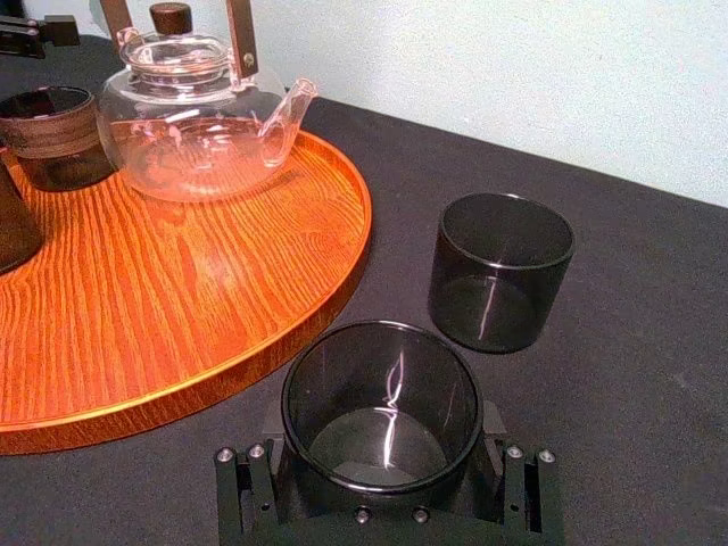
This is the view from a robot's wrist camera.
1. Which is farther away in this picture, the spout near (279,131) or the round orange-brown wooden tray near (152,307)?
The spout.
